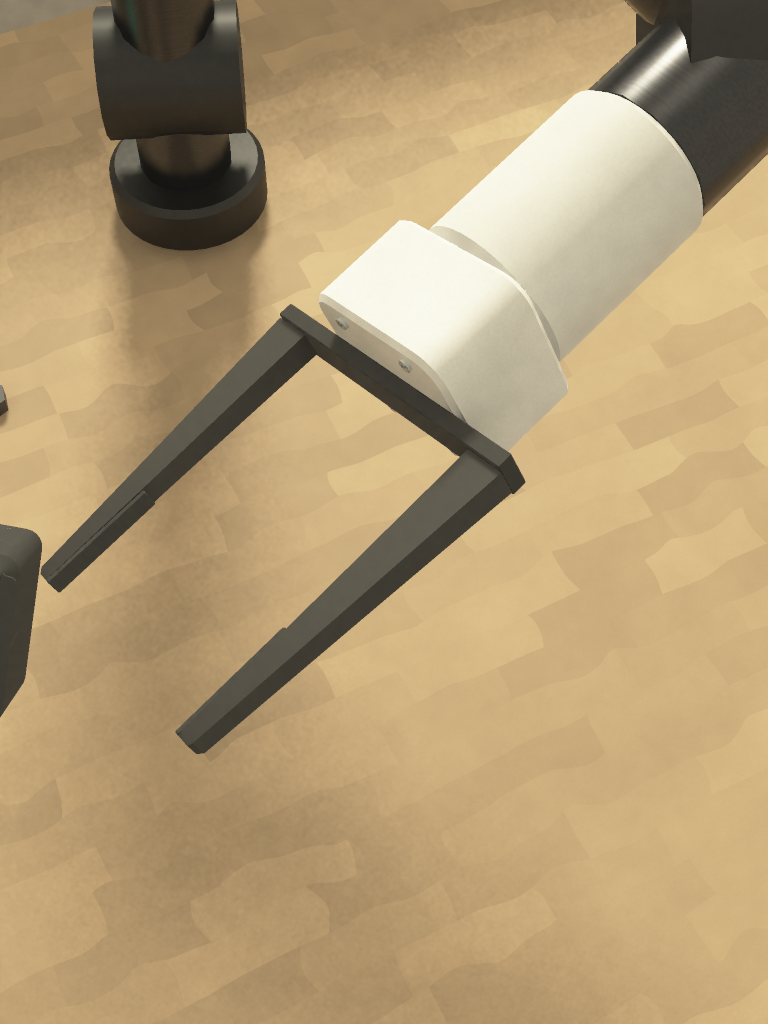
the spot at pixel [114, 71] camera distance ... 78 centimeters
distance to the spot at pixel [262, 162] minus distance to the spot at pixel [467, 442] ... 46 centimeters
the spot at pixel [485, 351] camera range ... 42 centimeters
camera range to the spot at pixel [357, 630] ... 73 centimeters
